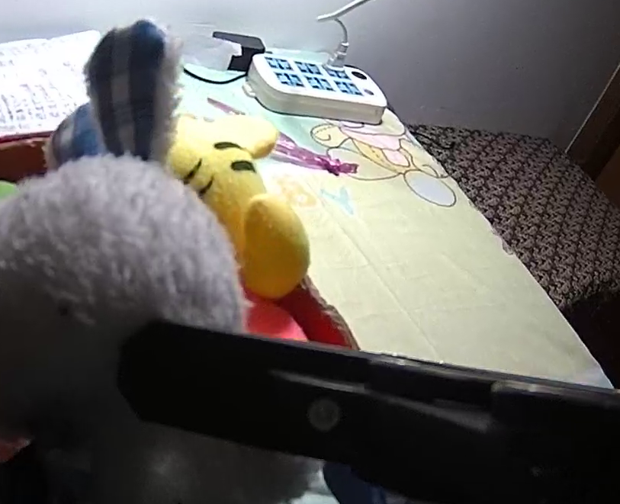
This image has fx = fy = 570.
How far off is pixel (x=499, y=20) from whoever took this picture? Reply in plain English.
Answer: 100.9cm, roughly.
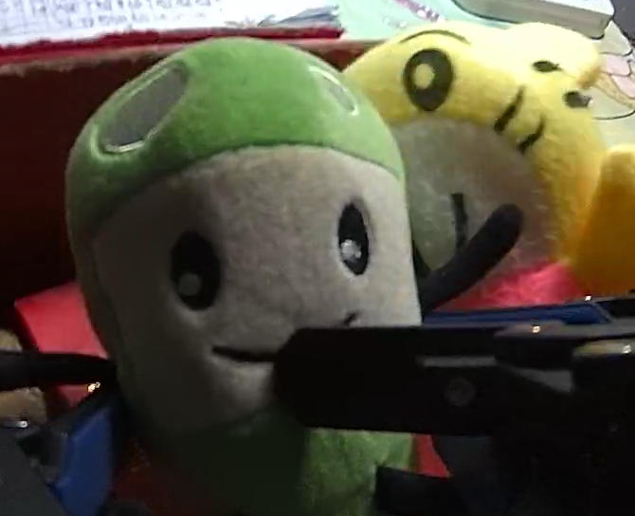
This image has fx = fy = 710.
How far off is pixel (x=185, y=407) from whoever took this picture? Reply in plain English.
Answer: 11.8cm, roughly.
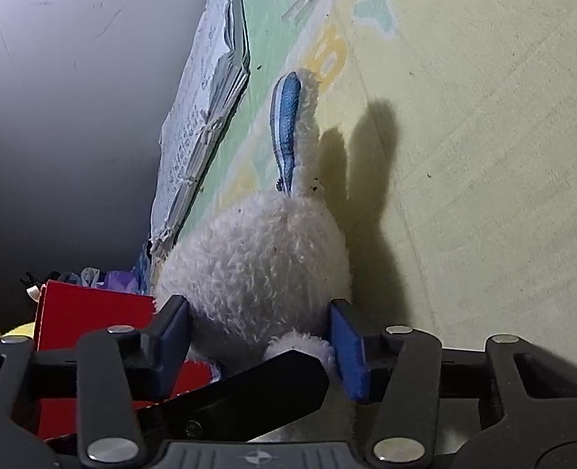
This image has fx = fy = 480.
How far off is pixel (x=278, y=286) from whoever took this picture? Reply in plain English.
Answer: 13.3cm, roughly.
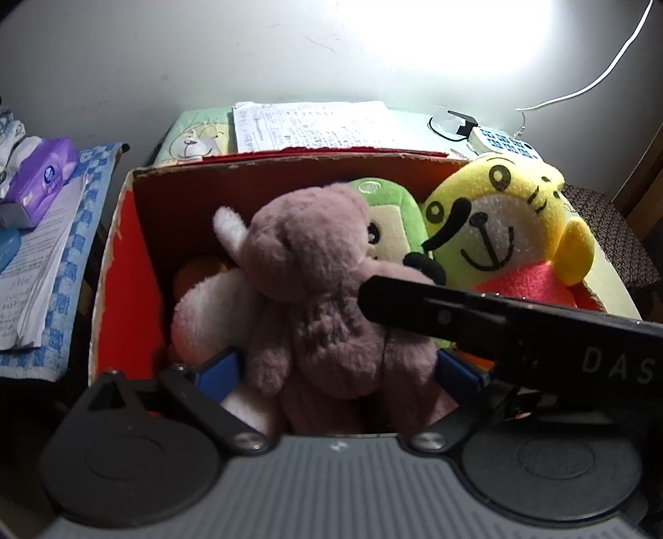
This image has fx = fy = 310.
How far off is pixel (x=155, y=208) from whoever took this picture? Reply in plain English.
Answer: 17.6cm, roughly.
